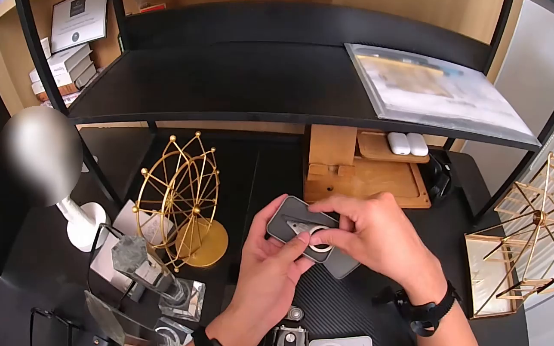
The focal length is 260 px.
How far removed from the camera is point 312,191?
20.27 inches

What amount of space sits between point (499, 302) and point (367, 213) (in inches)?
15.85

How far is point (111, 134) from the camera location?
924 mm

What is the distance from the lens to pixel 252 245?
1.020 feet

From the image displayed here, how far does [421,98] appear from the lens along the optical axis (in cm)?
30.3

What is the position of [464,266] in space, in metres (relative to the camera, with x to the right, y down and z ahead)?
(0.367, 0.182, 0.395)

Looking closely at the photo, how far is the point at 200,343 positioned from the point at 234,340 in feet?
0.136

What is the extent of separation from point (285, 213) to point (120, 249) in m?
0.206

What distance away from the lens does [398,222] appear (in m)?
0.247

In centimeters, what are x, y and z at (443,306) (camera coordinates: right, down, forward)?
(18.4, 14.9, 22.2)

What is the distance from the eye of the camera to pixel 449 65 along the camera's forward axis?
40.9cm

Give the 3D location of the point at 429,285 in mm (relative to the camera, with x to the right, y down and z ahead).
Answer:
(160, 119, 226)

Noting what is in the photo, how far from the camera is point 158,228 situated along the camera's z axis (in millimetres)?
444

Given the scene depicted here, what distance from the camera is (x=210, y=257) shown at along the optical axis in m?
0.426

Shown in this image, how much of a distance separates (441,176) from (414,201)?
102 millimetres

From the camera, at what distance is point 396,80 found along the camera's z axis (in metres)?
0.341
